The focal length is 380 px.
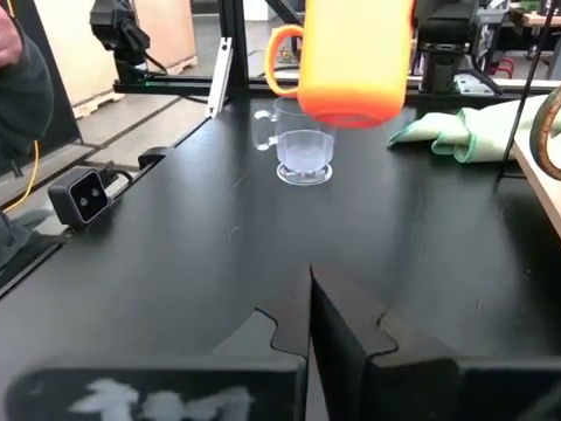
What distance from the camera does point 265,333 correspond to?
0.213 feet

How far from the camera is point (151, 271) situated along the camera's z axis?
32.1 centimetres

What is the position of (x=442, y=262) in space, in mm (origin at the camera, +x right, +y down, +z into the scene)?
(135, 43, 318)

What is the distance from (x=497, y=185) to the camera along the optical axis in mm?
415

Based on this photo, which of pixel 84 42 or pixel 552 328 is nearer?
pixel 552 328

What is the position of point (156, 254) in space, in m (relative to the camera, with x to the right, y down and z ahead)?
(-0.112, 0.040, 0.340)

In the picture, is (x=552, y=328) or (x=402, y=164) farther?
(x=402, y=164)

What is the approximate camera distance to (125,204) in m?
0.413

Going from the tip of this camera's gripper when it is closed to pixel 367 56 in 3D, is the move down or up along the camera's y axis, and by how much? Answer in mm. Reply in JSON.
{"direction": "up", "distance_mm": 124}

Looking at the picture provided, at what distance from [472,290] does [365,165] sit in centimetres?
21.3

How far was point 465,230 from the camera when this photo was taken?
353 millimetres

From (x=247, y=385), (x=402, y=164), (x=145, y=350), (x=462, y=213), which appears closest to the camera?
(x=247, y=385)

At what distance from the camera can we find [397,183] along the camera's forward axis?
428mm

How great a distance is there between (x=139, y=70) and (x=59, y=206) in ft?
1.618

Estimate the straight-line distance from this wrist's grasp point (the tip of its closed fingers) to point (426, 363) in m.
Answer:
0.068

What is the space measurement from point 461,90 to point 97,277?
59.8 centimetres

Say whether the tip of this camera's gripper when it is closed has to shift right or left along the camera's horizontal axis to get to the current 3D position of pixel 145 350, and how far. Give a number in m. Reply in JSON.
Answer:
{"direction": "left", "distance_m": 0.101}

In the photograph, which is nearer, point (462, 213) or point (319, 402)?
point (319, 402)

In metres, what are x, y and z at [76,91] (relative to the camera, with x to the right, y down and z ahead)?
(-1.544, -0.897, 2.828)

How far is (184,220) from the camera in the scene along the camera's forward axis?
382 mm

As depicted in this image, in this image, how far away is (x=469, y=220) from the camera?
365 mm

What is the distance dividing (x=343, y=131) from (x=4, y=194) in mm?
2193

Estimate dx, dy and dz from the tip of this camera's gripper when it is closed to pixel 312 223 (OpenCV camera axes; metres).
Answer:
(0.023, -0.006, 0.261)

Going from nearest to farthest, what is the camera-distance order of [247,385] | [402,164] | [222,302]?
[247,385] → [222,302] → [402,164]

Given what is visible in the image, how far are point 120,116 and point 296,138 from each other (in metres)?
3.080

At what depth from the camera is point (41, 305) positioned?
29.4 cm

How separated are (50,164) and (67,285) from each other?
247.5 centimetres
